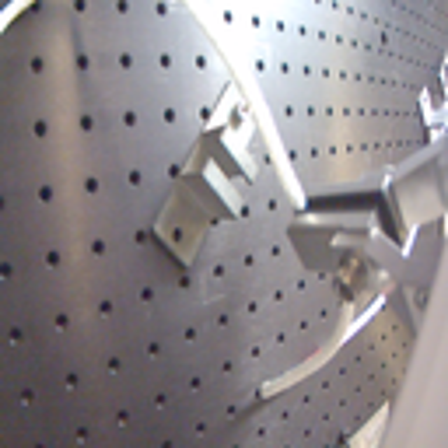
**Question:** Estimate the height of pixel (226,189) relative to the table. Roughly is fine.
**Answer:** 3 cm

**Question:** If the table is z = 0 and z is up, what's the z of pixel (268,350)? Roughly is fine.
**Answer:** 0 cm

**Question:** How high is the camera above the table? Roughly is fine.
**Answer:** 19 cm

